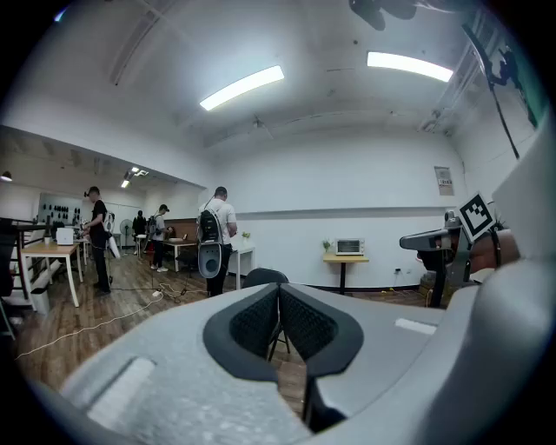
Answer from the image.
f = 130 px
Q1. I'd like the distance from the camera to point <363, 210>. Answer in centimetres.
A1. 204.7 cm.

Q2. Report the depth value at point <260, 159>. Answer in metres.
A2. 2.715 m.

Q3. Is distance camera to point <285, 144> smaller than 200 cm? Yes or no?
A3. No.

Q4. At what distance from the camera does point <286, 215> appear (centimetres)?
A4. 255.2 cm.

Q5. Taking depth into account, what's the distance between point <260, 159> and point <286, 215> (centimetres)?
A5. 138.0 cm.

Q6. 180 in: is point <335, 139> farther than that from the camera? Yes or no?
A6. No.

